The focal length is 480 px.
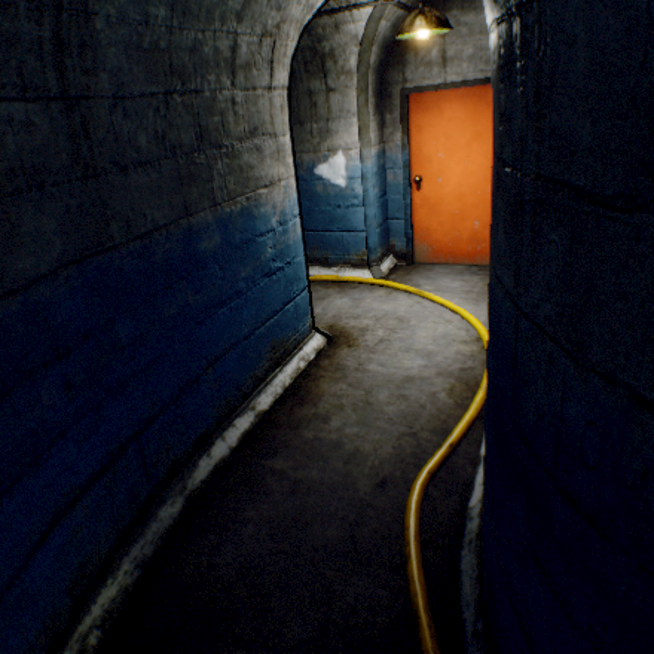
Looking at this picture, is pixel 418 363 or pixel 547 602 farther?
pixel 418 363

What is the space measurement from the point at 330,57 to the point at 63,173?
3930mm

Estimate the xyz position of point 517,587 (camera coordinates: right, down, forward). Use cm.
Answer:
(56, 77, 151)

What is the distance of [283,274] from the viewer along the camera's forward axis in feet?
12.5

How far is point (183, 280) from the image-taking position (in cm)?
275

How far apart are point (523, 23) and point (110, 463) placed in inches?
93.9

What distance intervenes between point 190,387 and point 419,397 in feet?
5.59

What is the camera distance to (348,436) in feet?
10.9

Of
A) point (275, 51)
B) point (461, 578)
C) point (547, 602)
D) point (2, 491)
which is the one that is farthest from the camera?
point (275, 51)

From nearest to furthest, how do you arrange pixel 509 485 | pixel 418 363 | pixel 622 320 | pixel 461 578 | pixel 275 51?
pixel 622 320 < pixel 509 485 < pixel 461 578 < pixel 275 51 < pixel 418 363

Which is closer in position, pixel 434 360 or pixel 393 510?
pixel 393 510

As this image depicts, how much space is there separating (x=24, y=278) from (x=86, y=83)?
2.96ft

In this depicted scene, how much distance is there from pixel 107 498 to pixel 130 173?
5.22 feet

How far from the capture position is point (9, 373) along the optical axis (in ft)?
5.77

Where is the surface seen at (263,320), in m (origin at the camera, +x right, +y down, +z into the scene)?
(-0.49, -0.07, 3.63)

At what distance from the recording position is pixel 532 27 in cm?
91

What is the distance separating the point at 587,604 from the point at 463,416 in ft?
7.26

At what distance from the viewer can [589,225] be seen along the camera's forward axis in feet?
2.83

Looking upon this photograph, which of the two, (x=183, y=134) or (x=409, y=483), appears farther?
(x=409, y=483)

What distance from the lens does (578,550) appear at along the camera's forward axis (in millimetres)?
1124

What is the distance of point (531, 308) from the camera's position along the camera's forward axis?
3.74ft

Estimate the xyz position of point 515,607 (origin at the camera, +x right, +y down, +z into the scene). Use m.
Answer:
(0.57, 0.85, 1.57)

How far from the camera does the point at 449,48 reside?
16.6 ft
